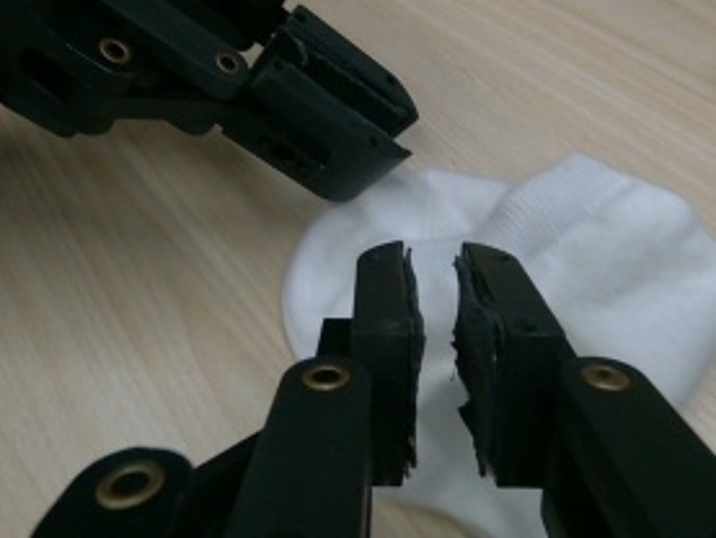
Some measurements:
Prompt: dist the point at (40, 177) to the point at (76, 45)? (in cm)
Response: 9.8

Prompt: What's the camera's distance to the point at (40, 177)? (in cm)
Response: 18.4

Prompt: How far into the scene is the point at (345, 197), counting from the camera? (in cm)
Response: 14.2

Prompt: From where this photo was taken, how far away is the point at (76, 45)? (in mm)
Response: 102

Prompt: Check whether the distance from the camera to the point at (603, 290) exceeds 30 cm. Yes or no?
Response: no

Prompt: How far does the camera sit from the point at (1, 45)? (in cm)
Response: 10.5

